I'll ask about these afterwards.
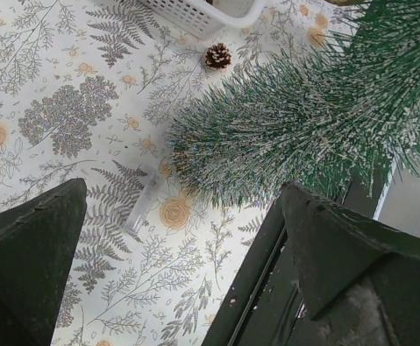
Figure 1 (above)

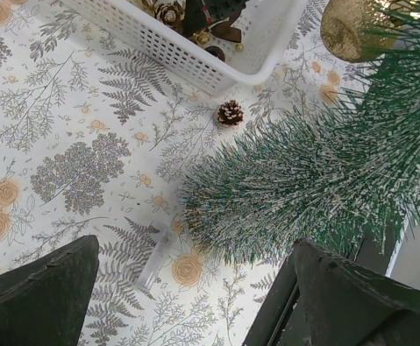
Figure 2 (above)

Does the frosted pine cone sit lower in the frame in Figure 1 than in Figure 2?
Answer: no
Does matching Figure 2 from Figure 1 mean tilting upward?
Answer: yes
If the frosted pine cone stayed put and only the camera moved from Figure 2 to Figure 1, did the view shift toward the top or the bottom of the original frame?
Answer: the bottom
